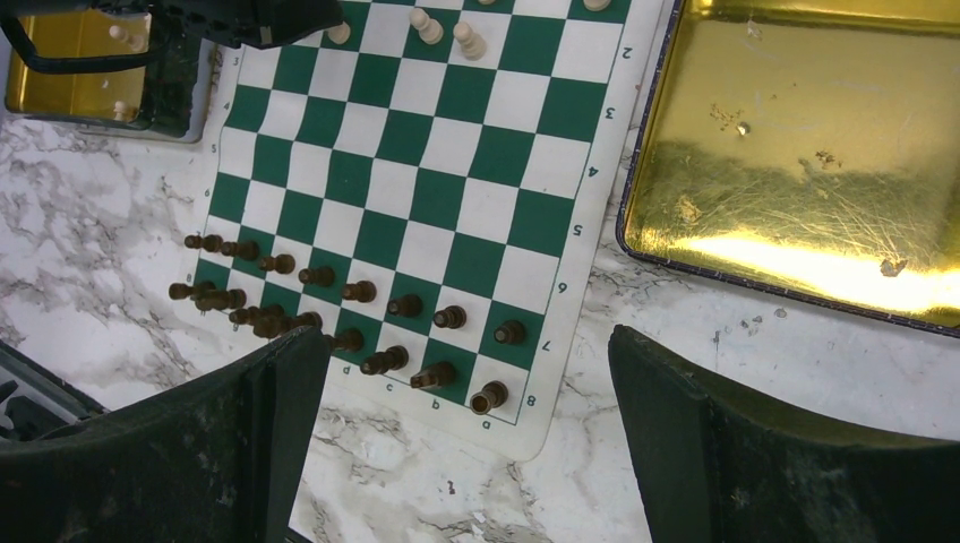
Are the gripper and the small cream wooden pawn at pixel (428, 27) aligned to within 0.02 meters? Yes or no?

No

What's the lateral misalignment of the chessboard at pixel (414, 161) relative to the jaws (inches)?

Left: 1.6 inches

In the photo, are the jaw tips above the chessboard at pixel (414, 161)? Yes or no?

No

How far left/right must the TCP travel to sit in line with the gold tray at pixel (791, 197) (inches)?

Right: 6.8 inches

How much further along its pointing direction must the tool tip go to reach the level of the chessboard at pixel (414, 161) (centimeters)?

About 20.0 centimeters

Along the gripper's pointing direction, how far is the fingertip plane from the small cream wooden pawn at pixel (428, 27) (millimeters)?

About 257 millimeters

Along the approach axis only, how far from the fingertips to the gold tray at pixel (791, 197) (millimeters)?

About 119 millimeters

